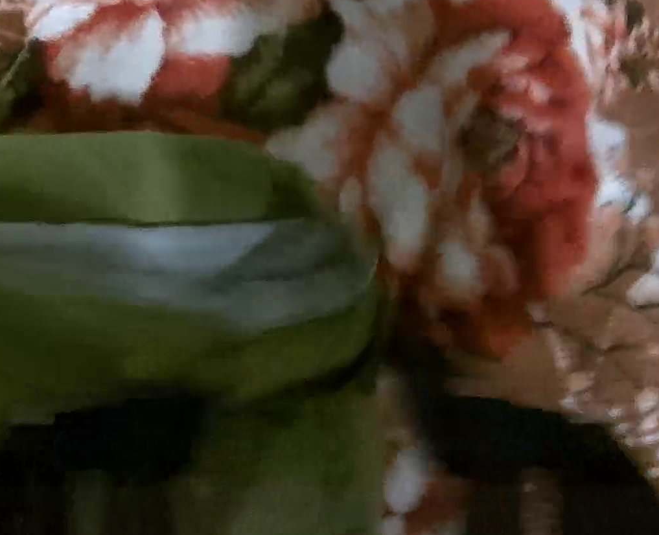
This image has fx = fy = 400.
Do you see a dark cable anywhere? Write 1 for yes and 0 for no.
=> 0
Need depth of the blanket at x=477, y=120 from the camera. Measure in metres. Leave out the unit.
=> 0.114
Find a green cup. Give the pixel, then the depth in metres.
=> Green cup not visible
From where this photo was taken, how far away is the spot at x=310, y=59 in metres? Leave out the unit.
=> 0.125
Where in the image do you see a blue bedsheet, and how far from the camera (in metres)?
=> Not visible
